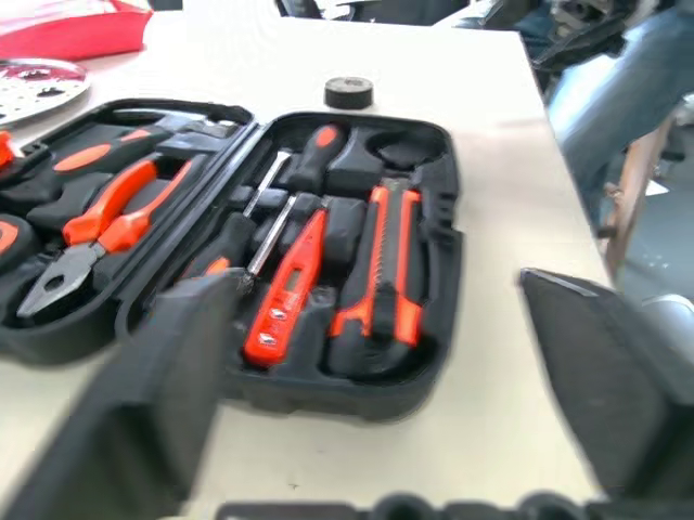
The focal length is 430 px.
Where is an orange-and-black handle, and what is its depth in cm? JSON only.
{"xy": [376, 322], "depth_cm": 18.3}
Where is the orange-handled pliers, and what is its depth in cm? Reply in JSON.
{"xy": [102, 232], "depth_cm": 22.2}
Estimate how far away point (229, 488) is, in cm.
15.3
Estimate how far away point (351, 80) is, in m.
0.424
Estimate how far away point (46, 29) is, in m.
0.459
